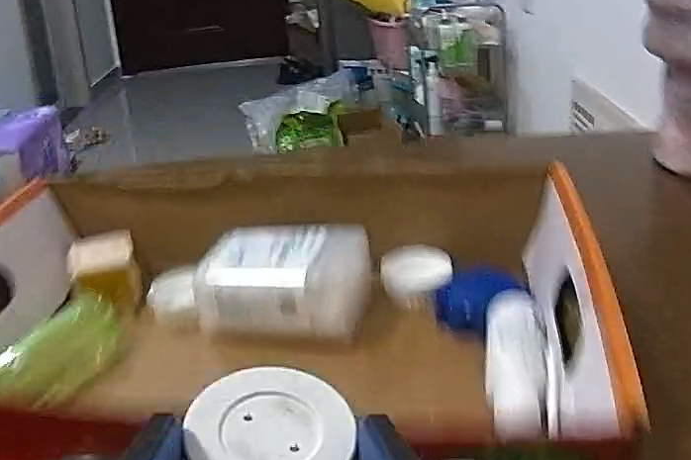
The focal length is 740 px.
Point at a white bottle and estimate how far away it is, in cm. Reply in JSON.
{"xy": [284, 283], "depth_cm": 37.1}
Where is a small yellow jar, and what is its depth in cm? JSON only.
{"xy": [106, 268], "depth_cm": 43.1}
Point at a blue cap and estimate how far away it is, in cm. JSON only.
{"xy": [472, 300], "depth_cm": 37.6}
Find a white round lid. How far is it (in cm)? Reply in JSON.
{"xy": [271, 446], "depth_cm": 14.1}
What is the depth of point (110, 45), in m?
4.799
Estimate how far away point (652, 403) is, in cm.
30.8
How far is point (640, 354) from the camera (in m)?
0.343
